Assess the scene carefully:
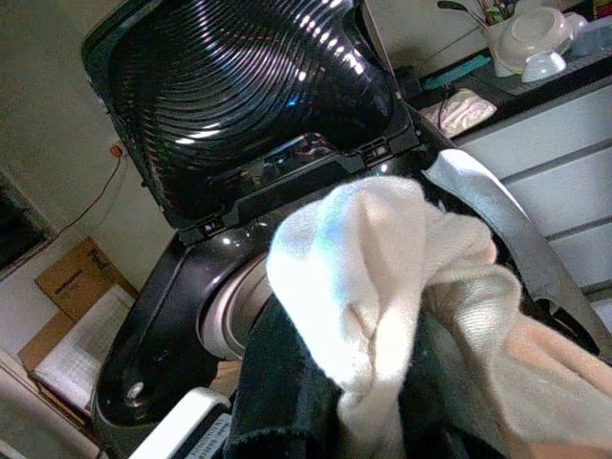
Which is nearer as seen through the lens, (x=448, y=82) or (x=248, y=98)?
(x=248, y=98)

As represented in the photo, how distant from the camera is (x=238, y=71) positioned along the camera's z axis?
1.982 ft

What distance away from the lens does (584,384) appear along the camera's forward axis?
86mm

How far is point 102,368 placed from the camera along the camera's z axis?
537 millimetres

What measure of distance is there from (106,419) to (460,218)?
536 mm

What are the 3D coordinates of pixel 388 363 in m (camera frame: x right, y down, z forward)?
(0.014, 0.022, 0.061)

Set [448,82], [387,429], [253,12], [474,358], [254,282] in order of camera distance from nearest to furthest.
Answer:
[387,429] < [474,358] < [253,12] < [254,282] < [448,82]

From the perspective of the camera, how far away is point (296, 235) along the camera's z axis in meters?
0.070

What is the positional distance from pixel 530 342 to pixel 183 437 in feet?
0.348

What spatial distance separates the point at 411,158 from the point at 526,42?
595 millimetres

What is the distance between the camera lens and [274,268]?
0.068m

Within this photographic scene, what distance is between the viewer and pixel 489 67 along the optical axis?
1170 mm

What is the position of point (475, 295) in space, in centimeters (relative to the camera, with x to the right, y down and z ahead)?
(3.8, 1.6, 8.3)

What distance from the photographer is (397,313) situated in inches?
2.53

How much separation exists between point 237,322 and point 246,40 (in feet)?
1.636

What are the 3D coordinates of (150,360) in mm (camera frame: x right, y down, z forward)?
(-220, 198, 560)

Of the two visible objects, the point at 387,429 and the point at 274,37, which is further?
the point at 274,37

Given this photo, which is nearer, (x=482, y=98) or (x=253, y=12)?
(x=253, y=12)

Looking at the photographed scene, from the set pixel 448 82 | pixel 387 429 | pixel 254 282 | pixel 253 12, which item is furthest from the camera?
pixel 448 82

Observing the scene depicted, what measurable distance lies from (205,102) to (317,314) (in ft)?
2.024

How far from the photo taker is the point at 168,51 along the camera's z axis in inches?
23.48

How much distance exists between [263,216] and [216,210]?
0.295ft

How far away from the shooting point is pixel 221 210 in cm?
72.9
